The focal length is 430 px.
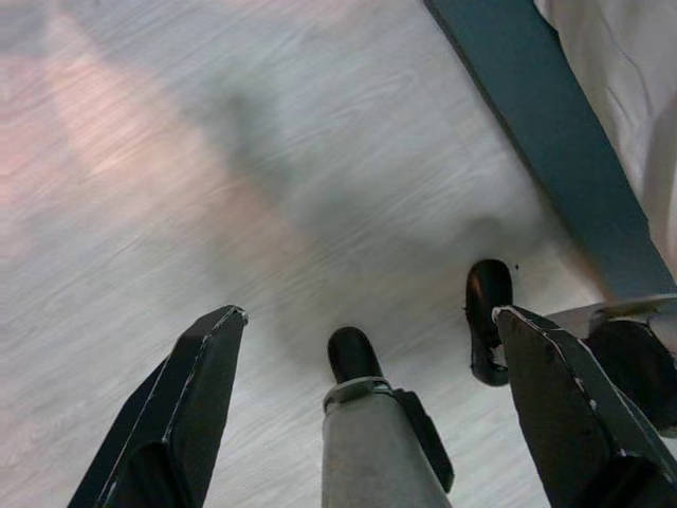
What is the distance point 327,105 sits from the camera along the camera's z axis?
645 mm

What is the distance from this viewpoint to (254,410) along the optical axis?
2.155ft

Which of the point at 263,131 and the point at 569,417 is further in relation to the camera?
the point at 263,131

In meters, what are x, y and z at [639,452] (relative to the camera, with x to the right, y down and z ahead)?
(0.044, 0.030, 0.064)

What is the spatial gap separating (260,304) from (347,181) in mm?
223

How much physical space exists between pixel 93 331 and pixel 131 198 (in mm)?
203

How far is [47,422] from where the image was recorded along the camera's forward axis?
635mm

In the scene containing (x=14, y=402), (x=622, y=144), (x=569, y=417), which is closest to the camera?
(x=569, y=417)

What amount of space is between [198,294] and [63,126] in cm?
31.3

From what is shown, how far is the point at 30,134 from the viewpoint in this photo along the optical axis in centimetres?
61.9

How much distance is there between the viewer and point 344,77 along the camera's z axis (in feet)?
2.122

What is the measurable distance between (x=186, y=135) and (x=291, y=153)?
0.156m

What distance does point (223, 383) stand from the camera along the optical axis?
0.304 ft

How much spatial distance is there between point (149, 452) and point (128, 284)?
0.628m

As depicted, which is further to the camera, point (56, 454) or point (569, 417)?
point (56, 454)

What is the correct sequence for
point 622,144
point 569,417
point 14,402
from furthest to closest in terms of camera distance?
point 14,402 > point 622,144 > point 569,417

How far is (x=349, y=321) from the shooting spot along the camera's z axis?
65.1cm

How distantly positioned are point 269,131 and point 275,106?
39 millimetres

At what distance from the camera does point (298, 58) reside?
25.39 inches

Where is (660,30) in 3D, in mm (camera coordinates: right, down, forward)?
(231, -159, 311)

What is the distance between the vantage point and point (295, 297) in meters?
0.640

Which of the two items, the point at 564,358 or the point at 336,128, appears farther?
the point at 336,128

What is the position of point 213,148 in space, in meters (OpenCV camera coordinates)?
(-0.191, -0.151, 0.636)
